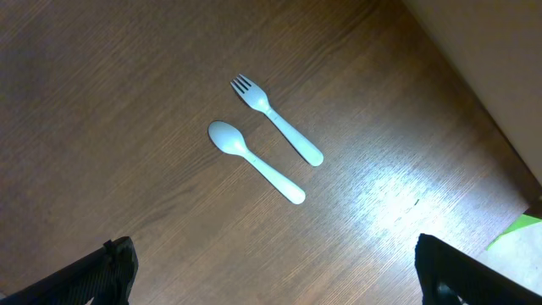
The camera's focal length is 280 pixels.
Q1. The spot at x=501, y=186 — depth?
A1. 0.418 m

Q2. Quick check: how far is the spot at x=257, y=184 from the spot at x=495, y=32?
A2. 0.324 m

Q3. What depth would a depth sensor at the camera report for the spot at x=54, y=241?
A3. 0.350 m

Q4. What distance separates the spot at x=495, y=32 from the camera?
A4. 0.297 m

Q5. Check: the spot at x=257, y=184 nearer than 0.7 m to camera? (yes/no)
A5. yes

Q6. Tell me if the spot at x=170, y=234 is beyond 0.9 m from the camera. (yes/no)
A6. no

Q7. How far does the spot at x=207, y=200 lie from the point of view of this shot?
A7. 0.367 m

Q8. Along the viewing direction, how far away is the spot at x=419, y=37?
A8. 0.379 m

